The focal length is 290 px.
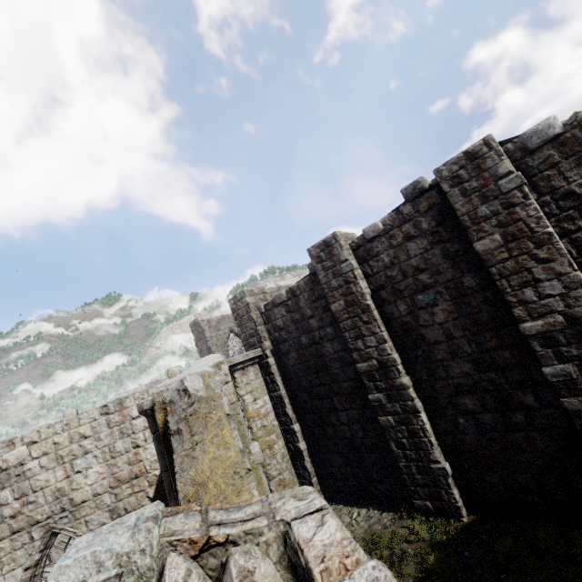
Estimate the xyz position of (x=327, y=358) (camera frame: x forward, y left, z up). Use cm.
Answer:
(1015, -128, -236)

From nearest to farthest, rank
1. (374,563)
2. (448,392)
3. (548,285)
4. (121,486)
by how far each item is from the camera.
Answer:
(374,563), (548,285), (448,392), (121,486)

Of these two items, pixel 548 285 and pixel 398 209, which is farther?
pixel 398 209

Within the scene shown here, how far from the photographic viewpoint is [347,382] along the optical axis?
9719mm

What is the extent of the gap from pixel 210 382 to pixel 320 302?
22.2 feet

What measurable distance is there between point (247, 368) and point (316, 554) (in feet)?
32.7

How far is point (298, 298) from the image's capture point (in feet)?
35.3

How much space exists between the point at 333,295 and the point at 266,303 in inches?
140

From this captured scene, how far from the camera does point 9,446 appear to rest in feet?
27.1

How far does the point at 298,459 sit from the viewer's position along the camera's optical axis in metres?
11.0

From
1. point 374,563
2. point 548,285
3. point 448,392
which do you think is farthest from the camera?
point 448,392

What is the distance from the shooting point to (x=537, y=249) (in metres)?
5.98

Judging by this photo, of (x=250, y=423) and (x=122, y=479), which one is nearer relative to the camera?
(x=122, y=479)

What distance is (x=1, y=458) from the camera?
813cm

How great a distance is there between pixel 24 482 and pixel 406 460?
10.7 meters

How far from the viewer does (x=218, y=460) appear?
2.96m

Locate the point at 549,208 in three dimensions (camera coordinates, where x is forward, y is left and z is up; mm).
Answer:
(6105, -5428, 1727)

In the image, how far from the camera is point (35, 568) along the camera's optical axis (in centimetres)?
785

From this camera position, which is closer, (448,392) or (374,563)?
(374,563)

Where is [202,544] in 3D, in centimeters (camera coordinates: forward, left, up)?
(147, 45, -128)

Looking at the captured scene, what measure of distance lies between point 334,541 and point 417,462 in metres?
8.29

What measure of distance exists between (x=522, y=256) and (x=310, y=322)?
631cm

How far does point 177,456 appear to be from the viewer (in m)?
3.13
